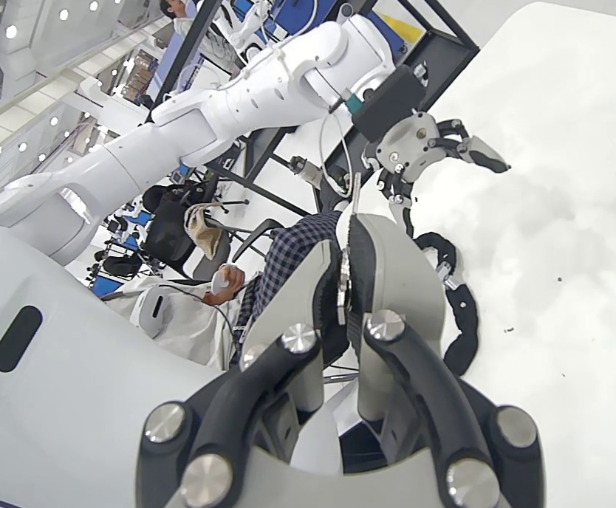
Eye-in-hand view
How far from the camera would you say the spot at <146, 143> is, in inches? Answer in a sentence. The camera sees the spot at <146, 143> at a depth of 21.1in.
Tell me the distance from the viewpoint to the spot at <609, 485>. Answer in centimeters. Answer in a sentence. The depth of the spot at <609, 485> is 27.2cm.
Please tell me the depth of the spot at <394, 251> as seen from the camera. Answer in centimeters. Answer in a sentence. Looking through the camera, the spot at <394, 251> is about 10.3cm away.
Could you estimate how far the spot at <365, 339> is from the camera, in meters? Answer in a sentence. Measured from the camera, the spot at <365, 339> is 0.084m away.
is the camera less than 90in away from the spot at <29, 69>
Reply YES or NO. NO
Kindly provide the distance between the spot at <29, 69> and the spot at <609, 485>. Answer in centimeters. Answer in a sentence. The spot at <609, 485> lies at a distance from the spot at <29, 69> of about 727.3cm.
